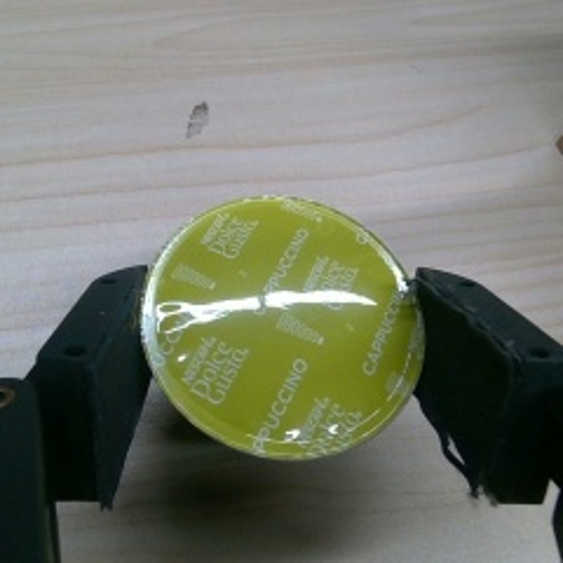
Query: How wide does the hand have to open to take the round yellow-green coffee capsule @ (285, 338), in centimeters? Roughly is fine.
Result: It's about 5 cm across.
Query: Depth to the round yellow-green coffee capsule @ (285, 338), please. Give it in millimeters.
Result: I'd say 83 mm.
